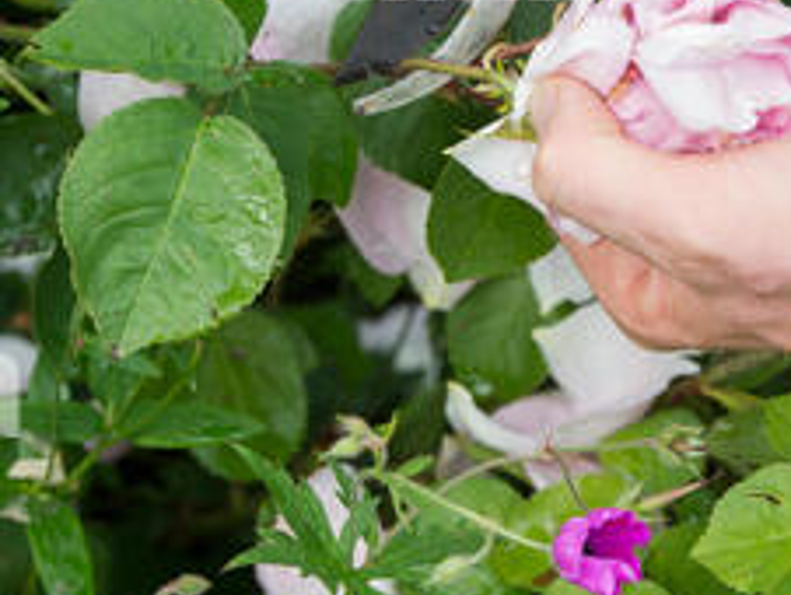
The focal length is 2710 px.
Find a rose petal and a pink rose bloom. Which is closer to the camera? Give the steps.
Rose petal: at (607, 362), depth ≈ 70.5 cm
Pink rose bloom: at (694, 33), depth ≈ 60.2 cm
Comparison: 60.2 < 70.5
Closer to the camera: pink rose bloom
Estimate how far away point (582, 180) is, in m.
0.608
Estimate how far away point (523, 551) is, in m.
0.683
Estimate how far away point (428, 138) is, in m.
0.700
